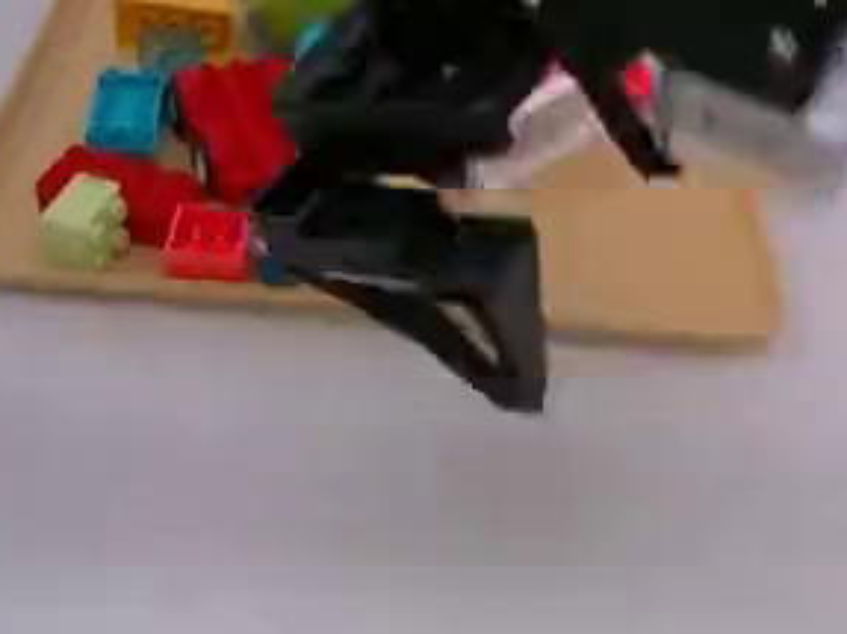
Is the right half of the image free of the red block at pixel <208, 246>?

yes

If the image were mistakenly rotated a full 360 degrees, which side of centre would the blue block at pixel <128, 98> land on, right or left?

left

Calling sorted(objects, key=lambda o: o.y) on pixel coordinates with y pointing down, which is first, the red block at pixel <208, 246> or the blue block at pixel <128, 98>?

the blue block

